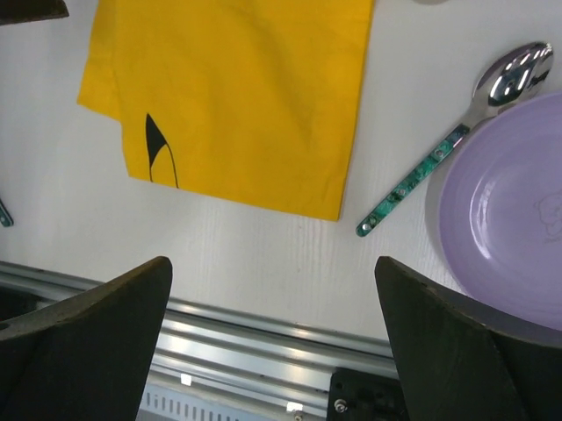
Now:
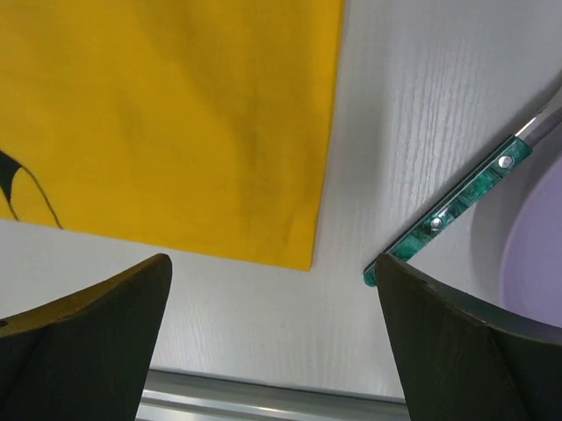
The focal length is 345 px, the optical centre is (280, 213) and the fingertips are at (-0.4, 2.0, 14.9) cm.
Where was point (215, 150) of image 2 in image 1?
[287, 138]
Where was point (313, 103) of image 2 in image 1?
[346, 113]
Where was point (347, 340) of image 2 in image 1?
[341, 282]
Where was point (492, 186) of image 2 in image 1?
[433, 168]
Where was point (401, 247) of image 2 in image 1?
[382, 208]
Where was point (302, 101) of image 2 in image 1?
[338, 111]
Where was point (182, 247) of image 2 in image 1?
[254, 203]
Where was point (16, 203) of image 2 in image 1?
[154, 168]
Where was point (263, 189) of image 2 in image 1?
[312, 164]
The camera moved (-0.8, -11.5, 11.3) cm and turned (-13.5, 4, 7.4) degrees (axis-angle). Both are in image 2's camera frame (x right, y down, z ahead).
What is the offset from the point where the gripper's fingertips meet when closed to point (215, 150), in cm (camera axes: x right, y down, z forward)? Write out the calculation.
In image 1: (287, 138)
Lens distortion: small
Corrected for the turn = (287, 138) rotated by (13.5, -4, -7.4) degrees = (246, 48)
Parallax in y = 48 − 150 = -102 px
Pixels from centre = 48 − 213 = -165 px
Depth = (focal length × move down − pixels from centre × move ahead) / parallax = (345 × (-11.5) − (-165) × 11.3) / (-102) = (-3967.5 − (-1864.5)) / (-102) = -2103 / (-102) = 20.6 cm
Right of the camera = (x − centre x) × depth / focal length = (215 − 280) × 20.6 / 345 = -3.9 cm
Down from the camera = (y − centre y) × depth / focal length = (150 − 213) × 20.6 / 345 = -3.8 cm
Offset = (right, down, depth) − fingertips = (-3.9, -3.8, 20.6) − (-0.4, 2.0, 14.9) = (-3.5, -5.8, 5.7) cm
Between the fingers? no
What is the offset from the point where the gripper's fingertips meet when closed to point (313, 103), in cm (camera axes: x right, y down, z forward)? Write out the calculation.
In image 1: (346, 113)
Lens distortion: small
Corrected for the turn = (346, 113) rotated by (13.5, -4, -7.4) degrees = (307, 11)
Parallax in y = 11 − 103 = -92 px
Pixels from centre = 11 − 213 = -202 px
Depth = (focal length × move down − pixels from centre × move ahead) / parallax = (345 × (-11.5) − (-202) × 11.3) / (-92) = (-3967.5 − (-2282.6)) / (-92) = -1684.9 / (-92) = 18.3 cm
Right of the camera = (x − centre x) × depth / focal length = (313 − 280) × 18.3 / 345 = 1.8 cm
Down from the camera = (y − centre y) × depth / focal length = (103 − 213) × 18.3 / 345 = -5.8 cm
Offset = (right, down, depth) − fingertips = (1.8, -5.8, 18.3) − (-0.4, 2.0, 14.9) = (2.2, -7.8, 3.4) cm
Between the fingers? no
